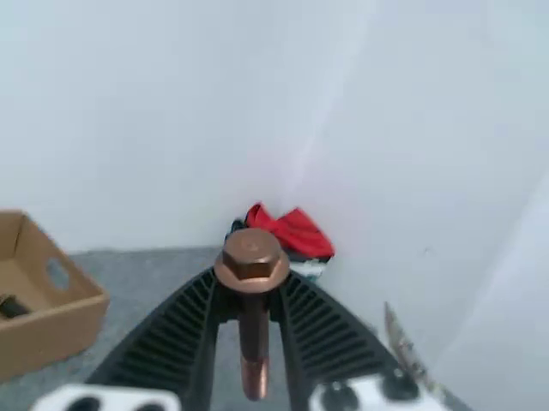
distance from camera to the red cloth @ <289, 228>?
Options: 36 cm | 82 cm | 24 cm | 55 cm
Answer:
82 cm
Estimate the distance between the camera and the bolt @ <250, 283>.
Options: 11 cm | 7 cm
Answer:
11 cm
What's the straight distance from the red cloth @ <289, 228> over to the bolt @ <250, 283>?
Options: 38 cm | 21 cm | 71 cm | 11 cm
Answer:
71 cm
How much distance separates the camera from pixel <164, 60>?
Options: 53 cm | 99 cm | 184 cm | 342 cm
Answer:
53 cm
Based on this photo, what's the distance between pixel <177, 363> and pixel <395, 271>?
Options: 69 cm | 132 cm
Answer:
69 cm
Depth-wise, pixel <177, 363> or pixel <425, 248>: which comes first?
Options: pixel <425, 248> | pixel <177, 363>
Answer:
pixel <177, 363>
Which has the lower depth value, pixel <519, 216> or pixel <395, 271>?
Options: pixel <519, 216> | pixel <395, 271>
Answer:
pixel <519, 216>
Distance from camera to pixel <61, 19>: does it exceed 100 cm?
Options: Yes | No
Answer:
No
